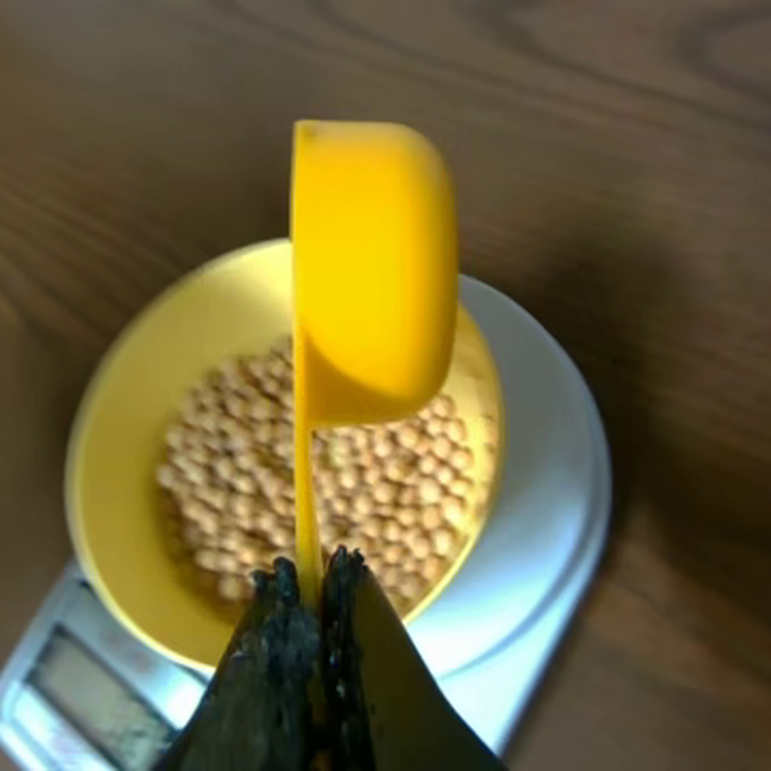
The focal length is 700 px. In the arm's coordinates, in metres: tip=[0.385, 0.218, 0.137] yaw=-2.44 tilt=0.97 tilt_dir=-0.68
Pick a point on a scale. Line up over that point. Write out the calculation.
Scale: at (93, 703)
Spot straight below the gripper: (425, 716)
Gap right in the image ≈ -0.109 m
Gap up in the image ≈ 0.004 m
Image right, in the arm's axes = (cos(yaw), sin(yaw)) = (cos(-2.44), sin(-2.44)) = (-0.764, -0.645)
Image up, in the arm's axes = (-sin(yaw), cos(yaw)) = (0.645, -0.764)
Move = gap right · image right + gap up · image up = -0.109 · (-0.764, -0.645) + 0.004 · (0.645, -0.764) = (0.086, 0.067) m
Target = tip + move = (0.385, 0.218) + (0.086, 0.067) = (0.471, 0.285) m
Distance to move = √(0.086² + 0.067²) = 0.109 m
Lined up to begin with (within 0.02 m)? 0.109 ≥ 0.02, so no
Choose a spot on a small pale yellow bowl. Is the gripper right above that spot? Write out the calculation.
Small pale yellow bowl: at (215, 318)
Spot straight below the gripper: (425, 716)
Gap right in the image ≈ -0.046 m
Gap up in the image ≈ 0.107 m
Image right, in the arm's axes = (cos(yaw), sin(yaw)) = (cos(-2.44), sin(-2.44)) = (-0.764, -0.645)
Image up, in the arm's axes = (-sin(yaw), cos(yaw)) = (0.645, -0.764)
Move = gap right · image right + gap up · image up = -0.046 · (-0.764, -0.645) + 0.107 · (0.645, -0.764) = (0.104, -0.052) m
Target = tip + move = (0.385, 0.218) + (0.104, -0.052) = (0.489, 0.166) m
Distance to move = √(0.104² + (-0.052)²) = 0.116 m
Lined up (within 0.02 m)? 0.116 ≥ 0.02, so no
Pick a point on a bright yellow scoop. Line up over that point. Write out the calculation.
Bright yellow scoop: at (373, 217)
Spot straight below the gripper: (425, 716)
Gap right in the image ≈ 0.016 m, after correcting for the viewing angle (in raw pixels, the point is left of the landing spot)
Gap up in the image ≈ 0.064 m
Image right, in the arm's axes = (cos(yaw), sin(yaw)) = (cos(-2.44), sin(-2.44)) = (-0.764, -0.645)
Image up, in the arm's axes = (-sin(yaw), cos(yaw)) = (0.645, -0.764)
Move = gap right · image right + gap up · image up = 0.016 · (-0.764, -0.645) + 0.064 · (0.645, -0.764) = (0.029, -0.059) m
Target = tip + move = (0.385, 0.218) + (0.029, -0.059) = (0.414, 0.159) m
Distance to move = √(0.029² + (-0.059)²) = 0.066 m
Lined up to begin with (within 0.02 m)? 0.066 ≥ 0.02, so no
